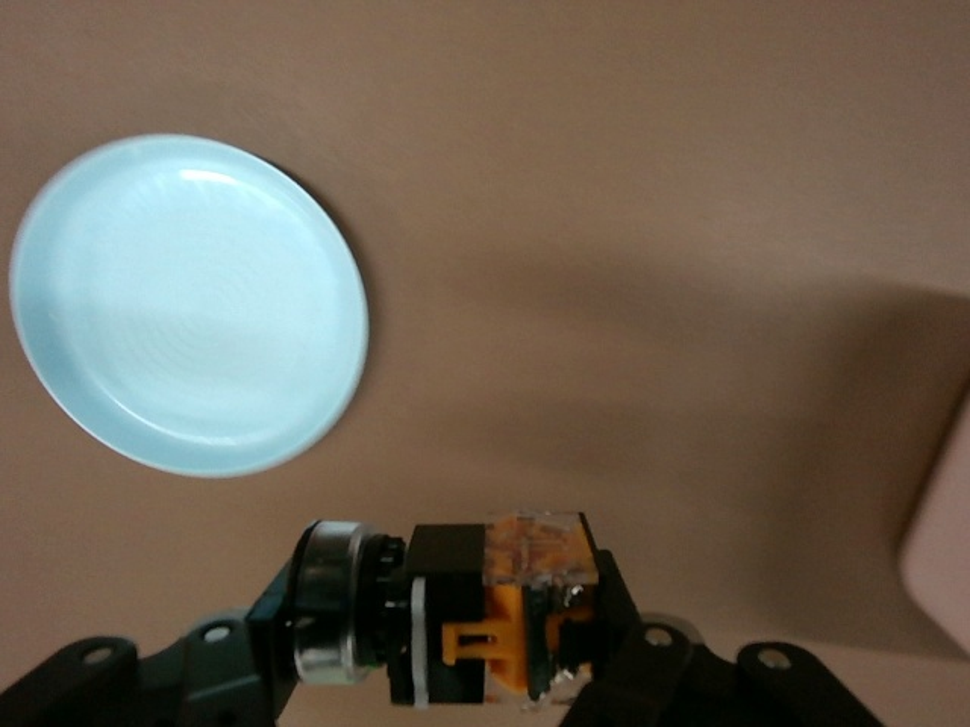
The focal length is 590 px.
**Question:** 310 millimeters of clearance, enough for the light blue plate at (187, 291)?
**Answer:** yes

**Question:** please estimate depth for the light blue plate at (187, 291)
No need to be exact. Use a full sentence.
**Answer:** The distance between the camera and the light blue plate at (187, 291) comes out to 321 millimeters.

